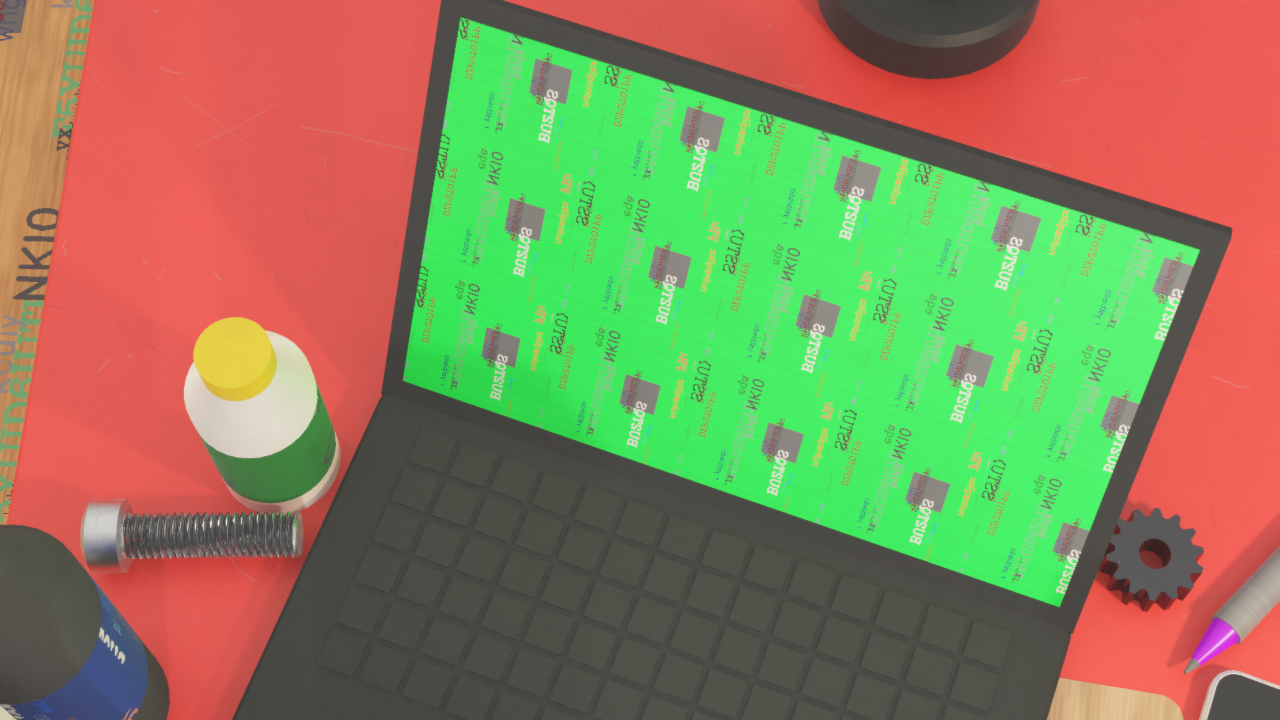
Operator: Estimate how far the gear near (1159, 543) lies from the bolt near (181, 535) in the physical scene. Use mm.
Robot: About 409 mm, straight-line.
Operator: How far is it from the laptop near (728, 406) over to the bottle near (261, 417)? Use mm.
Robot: 188 mm or so.
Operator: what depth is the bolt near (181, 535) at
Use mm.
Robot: It's roughly 867 mm from the lens.
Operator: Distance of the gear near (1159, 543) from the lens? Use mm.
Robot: Roughly 872 mm.
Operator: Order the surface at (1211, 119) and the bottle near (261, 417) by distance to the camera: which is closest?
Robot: The bottle near (261, 417) is closest.
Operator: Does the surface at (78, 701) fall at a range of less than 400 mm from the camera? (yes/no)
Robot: No
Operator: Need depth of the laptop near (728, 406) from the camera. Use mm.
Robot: About 852 mm.
